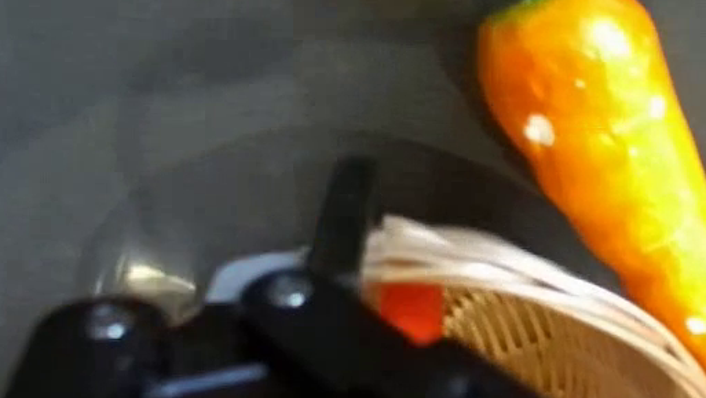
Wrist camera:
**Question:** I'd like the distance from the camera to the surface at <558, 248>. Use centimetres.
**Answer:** 27.7 cm.

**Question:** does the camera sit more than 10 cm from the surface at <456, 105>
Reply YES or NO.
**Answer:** YES.

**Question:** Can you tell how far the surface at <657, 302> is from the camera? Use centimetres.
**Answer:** 22.8 cm.

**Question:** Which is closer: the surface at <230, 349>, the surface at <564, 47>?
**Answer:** The surface at <230, 349>.

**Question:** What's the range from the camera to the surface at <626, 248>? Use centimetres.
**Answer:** 22.2 cm.

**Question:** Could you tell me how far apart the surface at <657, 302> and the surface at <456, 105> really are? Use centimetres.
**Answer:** 6.9 cm.

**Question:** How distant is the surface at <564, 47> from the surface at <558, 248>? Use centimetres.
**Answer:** 8.7 cm.

